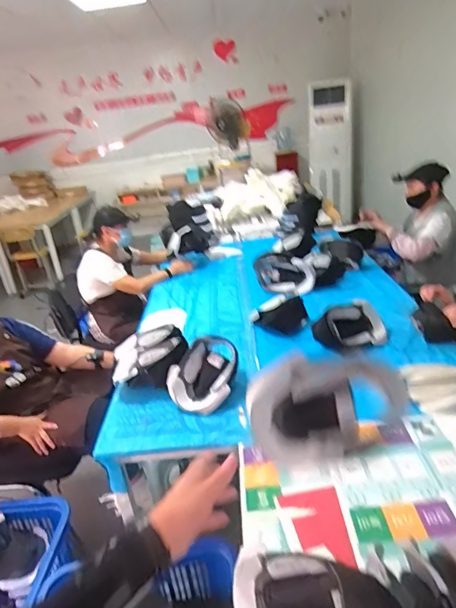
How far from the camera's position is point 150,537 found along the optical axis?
1.615 ft

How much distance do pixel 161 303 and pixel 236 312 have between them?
0.43 meters

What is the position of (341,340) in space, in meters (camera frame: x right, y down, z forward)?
(0.433, 0.140, 1.648)

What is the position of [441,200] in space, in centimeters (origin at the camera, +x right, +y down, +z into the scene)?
(110.5, -53.6, 223.3)

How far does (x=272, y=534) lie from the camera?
963 mm

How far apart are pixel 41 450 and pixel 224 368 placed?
0.75m

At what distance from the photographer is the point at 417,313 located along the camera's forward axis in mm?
1648

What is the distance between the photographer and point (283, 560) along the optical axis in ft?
2.53

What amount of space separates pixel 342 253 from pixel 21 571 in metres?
1.99

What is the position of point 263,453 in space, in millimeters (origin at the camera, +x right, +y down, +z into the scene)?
(94, 402, 1158)

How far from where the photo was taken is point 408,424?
1188 mm

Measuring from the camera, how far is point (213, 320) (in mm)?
1917

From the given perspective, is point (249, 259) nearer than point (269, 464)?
No

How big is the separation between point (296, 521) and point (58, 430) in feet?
3.32

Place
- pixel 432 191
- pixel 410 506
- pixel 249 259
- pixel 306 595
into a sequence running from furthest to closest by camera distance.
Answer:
pixel 249 259, pixel 432 191, pixel 410 506, pixel 306 595

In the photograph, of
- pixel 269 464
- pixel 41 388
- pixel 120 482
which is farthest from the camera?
pixel 41 388

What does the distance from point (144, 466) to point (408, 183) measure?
1937 millimetres

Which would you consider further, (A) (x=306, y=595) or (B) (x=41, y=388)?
(B) (x=41, y=388)

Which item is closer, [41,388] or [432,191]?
[41,388]

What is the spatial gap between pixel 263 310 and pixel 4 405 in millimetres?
1046

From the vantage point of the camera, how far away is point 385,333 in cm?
161.3

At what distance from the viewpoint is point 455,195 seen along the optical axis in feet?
7.53

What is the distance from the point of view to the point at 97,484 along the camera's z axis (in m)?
1.89
